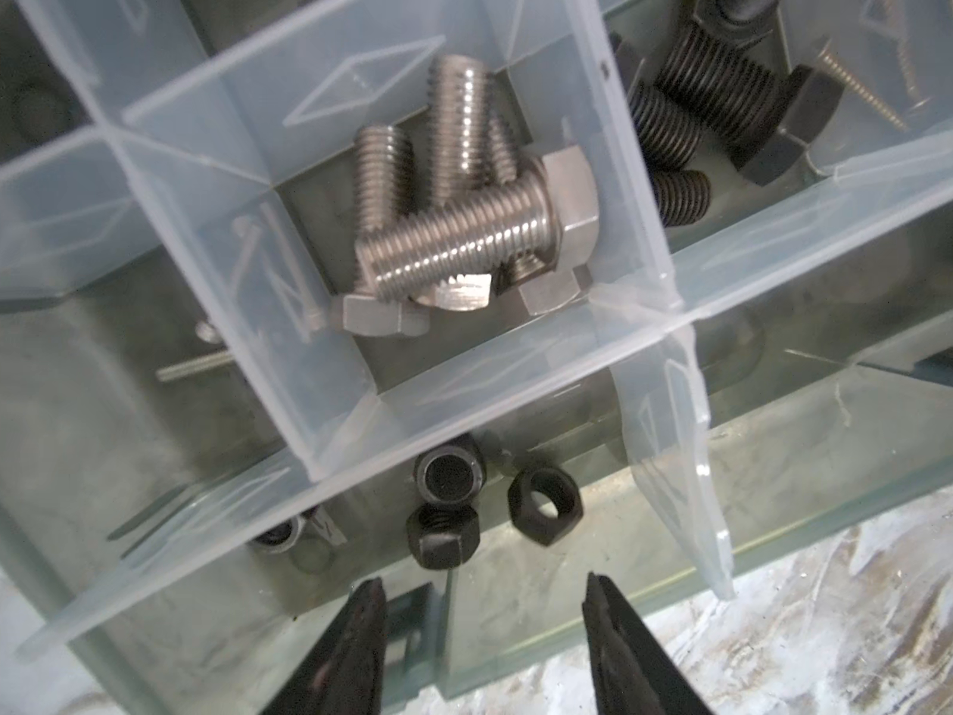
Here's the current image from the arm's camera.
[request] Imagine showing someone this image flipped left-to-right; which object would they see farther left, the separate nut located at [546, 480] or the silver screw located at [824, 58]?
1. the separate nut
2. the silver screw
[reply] 2
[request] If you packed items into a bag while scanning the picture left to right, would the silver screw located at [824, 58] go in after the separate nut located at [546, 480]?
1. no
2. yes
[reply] 2
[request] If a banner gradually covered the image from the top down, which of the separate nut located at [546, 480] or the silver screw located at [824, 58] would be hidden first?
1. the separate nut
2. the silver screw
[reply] 2
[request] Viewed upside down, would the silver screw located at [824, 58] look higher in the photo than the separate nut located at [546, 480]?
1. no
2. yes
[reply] 1
